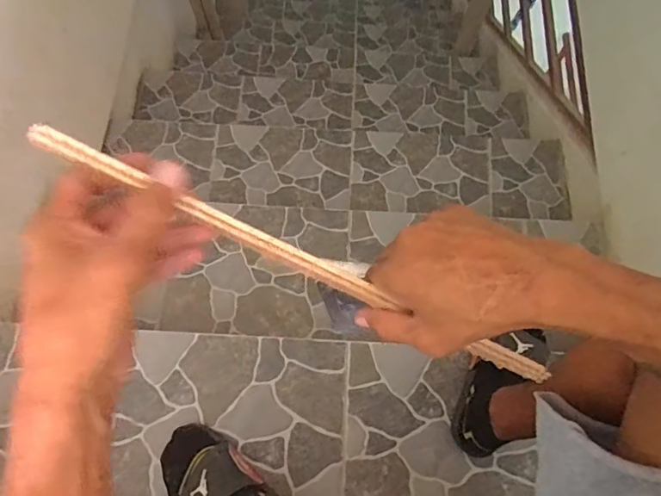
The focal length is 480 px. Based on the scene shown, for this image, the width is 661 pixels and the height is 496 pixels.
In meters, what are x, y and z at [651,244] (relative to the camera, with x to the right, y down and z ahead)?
(0.667, -0.008, 0.990)

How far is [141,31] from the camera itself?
1.499 m

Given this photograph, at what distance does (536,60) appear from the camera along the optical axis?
1.571 m

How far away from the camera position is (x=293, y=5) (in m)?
2.327

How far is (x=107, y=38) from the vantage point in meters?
1.272

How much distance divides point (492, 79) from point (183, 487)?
1662 mm

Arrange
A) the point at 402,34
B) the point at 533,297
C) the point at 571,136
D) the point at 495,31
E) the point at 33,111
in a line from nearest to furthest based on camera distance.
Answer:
the point at 533,297, the point at 33,111, the point at 571,136, the point at 495,31, the point at 402,34

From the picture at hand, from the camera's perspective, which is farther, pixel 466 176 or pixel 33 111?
pixel 466 176

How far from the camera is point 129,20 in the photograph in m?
1.404

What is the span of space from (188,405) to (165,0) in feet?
4.735

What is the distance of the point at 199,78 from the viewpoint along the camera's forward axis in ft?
5.142

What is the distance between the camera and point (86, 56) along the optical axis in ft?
3.886

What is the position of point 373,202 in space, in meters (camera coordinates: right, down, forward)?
(0.115, -0.120, 1.265)

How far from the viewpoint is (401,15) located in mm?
2250

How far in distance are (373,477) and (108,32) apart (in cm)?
126.3

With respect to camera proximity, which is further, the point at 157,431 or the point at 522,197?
the point at 522,197

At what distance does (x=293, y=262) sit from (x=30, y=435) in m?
0.161

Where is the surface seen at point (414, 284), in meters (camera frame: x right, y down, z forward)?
(0.049, 0.021, 0.280)

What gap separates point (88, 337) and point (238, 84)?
1478 millimetres

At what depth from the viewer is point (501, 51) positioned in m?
1.735

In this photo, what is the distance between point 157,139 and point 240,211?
433 mm

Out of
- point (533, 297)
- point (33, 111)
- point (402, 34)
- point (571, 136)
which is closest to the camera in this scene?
point (533, 297)

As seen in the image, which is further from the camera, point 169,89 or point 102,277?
point 169,89
